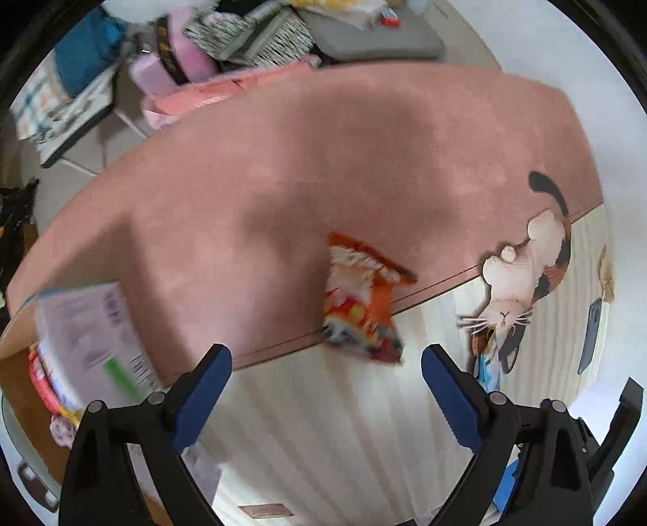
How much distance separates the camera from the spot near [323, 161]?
0.191 m
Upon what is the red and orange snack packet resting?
On the pink mat
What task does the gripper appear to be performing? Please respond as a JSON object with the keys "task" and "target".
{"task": "picking up or placing an item", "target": "red and orange packet"}
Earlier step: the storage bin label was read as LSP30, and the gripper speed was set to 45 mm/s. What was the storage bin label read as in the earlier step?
The storage bin label was read as LSP30.
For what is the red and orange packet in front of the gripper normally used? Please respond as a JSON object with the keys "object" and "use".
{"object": "red and orange packet", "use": "holding a snack food"}
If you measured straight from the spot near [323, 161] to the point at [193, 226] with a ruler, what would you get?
0.121 m
